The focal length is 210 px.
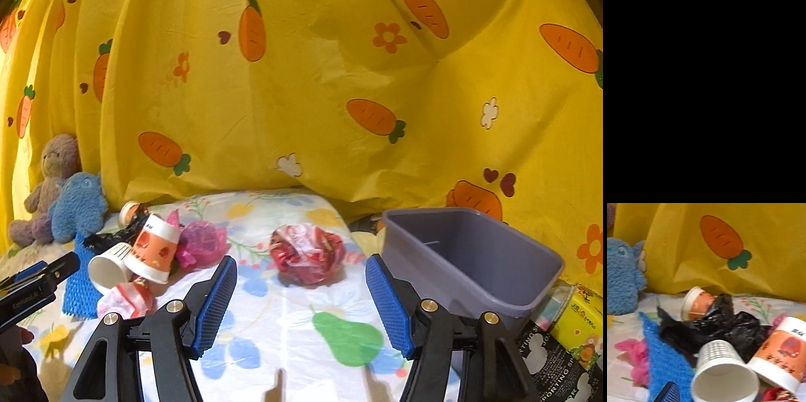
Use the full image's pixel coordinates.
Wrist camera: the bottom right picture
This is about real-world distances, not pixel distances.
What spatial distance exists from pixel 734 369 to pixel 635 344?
0.418 feet

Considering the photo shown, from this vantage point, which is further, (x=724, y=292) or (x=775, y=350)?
(x=724, y=292)

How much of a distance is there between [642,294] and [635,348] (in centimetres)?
27.5

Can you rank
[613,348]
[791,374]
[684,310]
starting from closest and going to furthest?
[791,374], [613,348], [684,310]

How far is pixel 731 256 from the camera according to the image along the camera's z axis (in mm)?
538

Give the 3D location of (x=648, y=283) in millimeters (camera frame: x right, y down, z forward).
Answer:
(-142, -48, 494)

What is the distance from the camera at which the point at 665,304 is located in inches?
18.32

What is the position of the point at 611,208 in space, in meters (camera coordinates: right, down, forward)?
(-0.294, -0.280, 0.531)

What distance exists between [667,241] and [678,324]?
24.2 cm

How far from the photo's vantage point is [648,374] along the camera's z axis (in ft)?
0.762

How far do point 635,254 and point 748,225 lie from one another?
28.7 cm

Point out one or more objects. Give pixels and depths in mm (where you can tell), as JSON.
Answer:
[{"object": "blue mesh cloth", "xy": [679, 366]}, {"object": "white paper cup", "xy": [722, 381], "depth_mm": 203}, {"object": "orange paper cup", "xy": [784, 355], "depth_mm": 211}, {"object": "black plastic bag", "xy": [715, 329], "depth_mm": 317}, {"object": "yellow carrot-print sheet", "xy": [791, 213], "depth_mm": 420}]

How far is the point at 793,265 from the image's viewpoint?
18.02 inches

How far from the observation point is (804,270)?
449mm

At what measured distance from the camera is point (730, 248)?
531mm

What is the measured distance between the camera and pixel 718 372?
19.9 centimetres

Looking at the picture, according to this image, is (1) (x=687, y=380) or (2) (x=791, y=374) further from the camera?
(1) (x=687, y=380)

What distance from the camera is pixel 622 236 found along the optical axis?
504 millimetres
